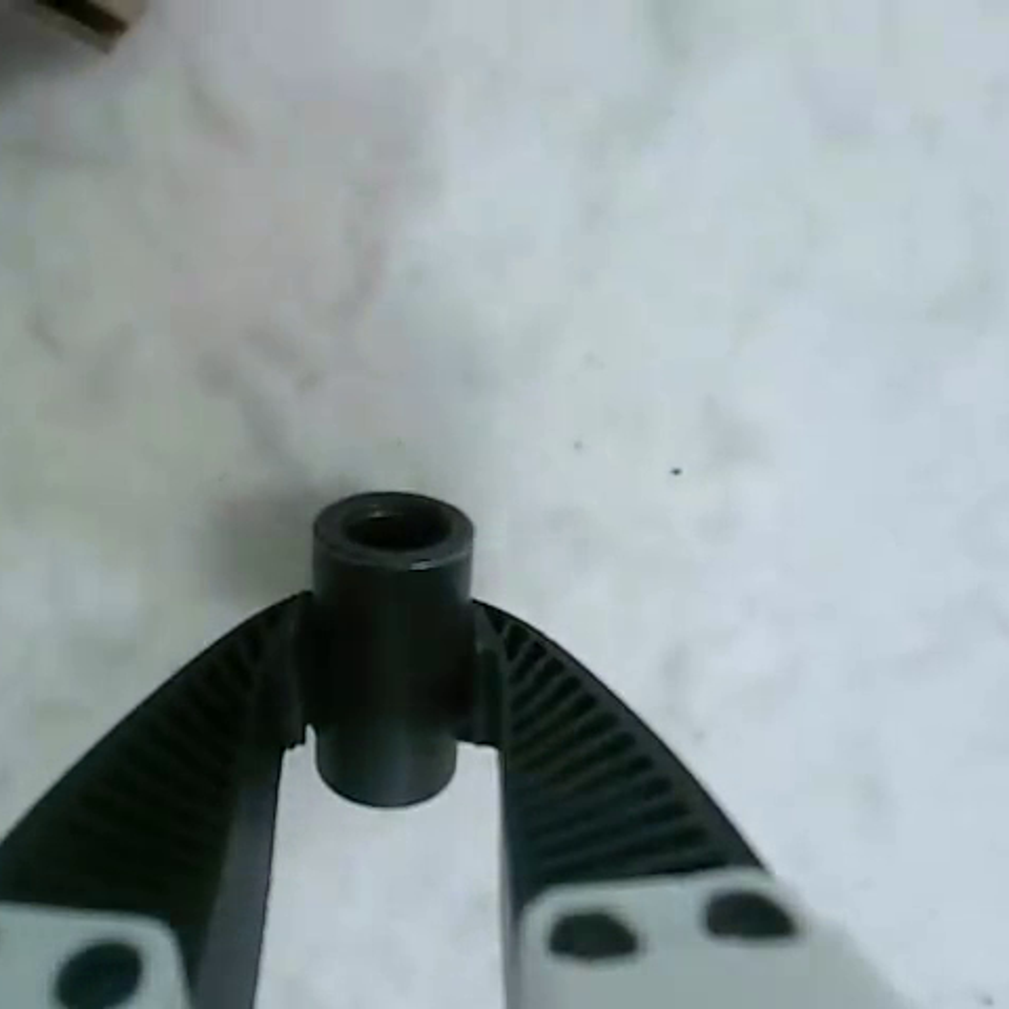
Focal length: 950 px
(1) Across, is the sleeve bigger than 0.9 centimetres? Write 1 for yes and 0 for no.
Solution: 1
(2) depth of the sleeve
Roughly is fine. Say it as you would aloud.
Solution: Eleven centimetres.
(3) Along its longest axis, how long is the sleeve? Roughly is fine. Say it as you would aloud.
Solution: Four centimetres.
